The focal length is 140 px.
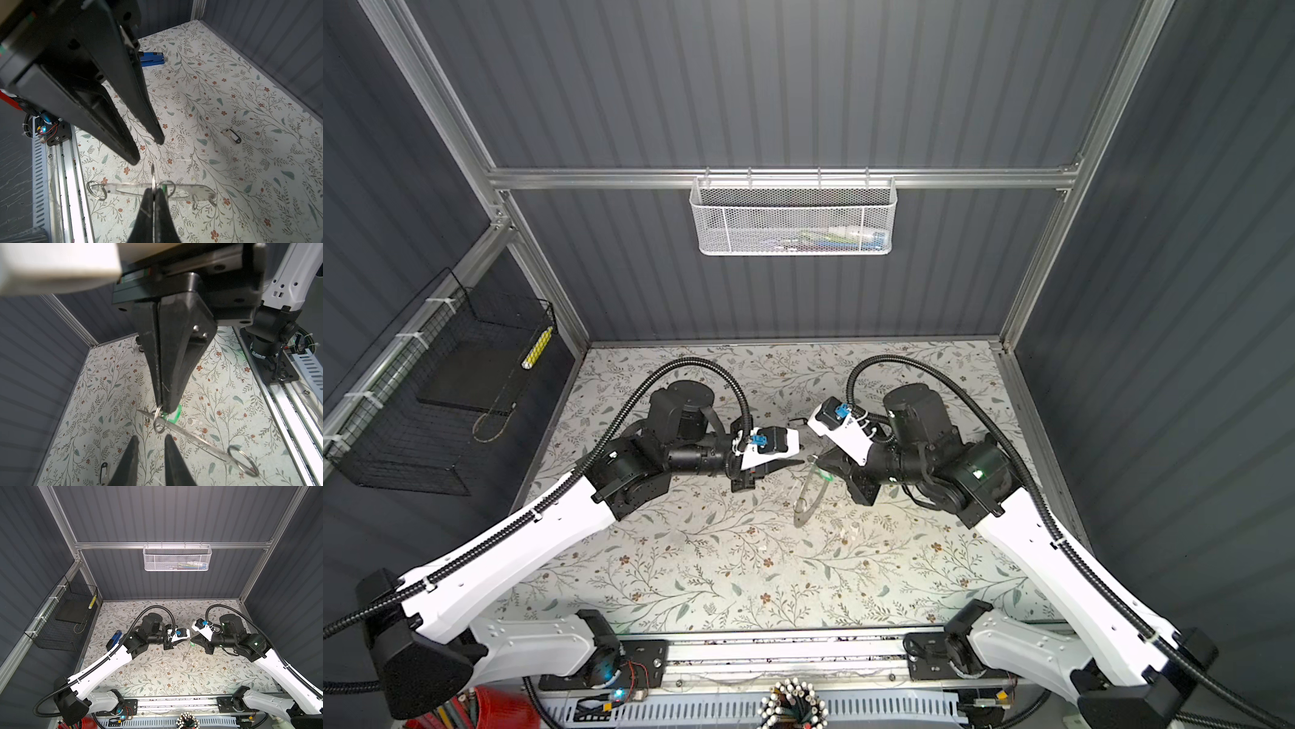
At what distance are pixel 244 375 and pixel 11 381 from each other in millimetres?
751

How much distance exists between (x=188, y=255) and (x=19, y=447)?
0.682 m

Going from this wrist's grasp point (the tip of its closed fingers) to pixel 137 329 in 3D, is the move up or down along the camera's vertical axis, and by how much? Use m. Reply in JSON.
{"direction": "up", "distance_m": 0.074}

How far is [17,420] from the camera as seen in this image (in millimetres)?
425

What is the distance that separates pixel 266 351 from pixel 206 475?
324mm

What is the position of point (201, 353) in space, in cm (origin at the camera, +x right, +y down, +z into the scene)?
(3.4, -0.9, 12.1)

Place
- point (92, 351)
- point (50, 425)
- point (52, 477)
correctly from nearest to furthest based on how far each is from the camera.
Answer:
point (52, 477)
point (50, 425)
point (92, 351)

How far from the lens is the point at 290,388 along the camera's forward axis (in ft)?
1.155

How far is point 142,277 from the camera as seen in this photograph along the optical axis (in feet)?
0.297

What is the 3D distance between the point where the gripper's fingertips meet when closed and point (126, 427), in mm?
377

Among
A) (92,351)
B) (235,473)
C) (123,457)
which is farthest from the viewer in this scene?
(92,351)

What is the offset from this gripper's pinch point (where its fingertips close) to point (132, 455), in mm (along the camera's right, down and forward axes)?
(-7, -5, -21)

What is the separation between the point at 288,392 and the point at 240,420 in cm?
12.7

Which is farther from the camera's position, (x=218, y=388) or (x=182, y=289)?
(x=218, y=388)

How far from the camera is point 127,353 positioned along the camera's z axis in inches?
24.65

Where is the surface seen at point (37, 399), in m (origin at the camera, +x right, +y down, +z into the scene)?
(-0.488, 0.127, 0.493)

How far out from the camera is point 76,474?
394 mm

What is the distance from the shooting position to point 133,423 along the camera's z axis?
0.427 m

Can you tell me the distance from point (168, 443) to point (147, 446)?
342mm

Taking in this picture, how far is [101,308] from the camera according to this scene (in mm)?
649

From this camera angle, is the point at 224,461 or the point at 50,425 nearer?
the point at 224,461

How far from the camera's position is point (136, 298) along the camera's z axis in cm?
9.2

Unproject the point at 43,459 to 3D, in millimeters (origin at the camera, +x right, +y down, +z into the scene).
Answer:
(-451, 337, 478)

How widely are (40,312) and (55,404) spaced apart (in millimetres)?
385

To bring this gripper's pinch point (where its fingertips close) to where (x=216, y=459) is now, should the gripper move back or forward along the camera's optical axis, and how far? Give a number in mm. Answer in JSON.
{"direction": "forward", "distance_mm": 226}

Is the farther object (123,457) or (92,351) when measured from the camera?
(92,351)

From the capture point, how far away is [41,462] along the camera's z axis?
0.472 m
